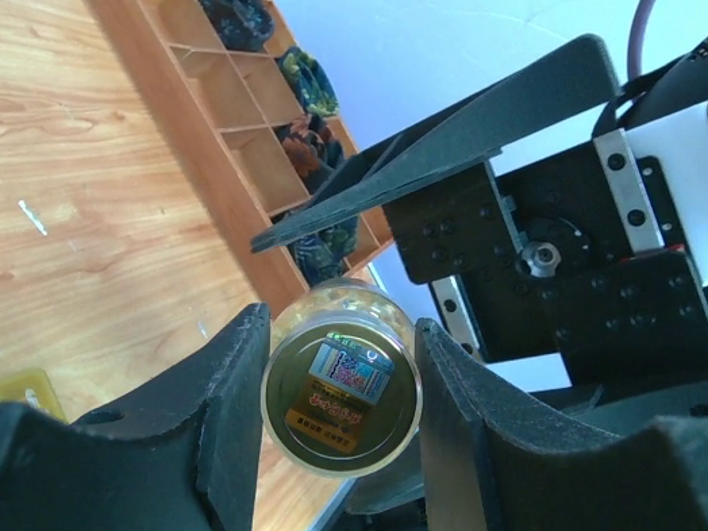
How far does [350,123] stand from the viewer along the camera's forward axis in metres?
0.734

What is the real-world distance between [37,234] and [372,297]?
0.277 metres

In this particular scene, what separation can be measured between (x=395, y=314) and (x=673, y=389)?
0.091 m

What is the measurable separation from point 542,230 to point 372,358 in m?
0.100

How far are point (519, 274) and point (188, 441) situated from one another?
15.3cm

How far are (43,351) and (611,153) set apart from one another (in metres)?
0.314

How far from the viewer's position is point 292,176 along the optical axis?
0.529m

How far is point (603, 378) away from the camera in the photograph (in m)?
0.187

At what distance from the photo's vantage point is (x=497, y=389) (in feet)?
0.305

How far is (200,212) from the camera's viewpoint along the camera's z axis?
18.42 inches

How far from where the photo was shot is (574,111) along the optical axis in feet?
0.524

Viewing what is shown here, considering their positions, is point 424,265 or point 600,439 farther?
point 424,265

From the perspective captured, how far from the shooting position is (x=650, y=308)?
0.175m

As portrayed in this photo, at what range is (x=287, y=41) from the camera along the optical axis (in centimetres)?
66.2

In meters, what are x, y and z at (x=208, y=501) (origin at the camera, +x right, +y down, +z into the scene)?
(-0.023, 0.037, 0.083)

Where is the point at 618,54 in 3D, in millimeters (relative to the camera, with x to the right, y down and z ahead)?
(295, -236, 586)

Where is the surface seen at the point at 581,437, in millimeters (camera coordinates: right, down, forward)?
(30, 22, 69)

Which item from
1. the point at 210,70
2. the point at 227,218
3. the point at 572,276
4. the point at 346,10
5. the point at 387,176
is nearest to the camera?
the point at 387,176

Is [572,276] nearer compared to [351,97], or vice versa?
[572,276]

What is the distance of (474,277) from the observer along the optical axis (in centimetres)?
21.0

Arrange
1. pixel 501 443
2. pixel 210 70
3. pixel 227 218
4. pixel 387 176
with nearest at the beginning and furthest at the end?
pixel 501 443
pixel 387 176
pixel 227 218
pixel 210 70

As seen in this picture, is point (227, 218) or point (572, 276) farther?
point (227, 218)
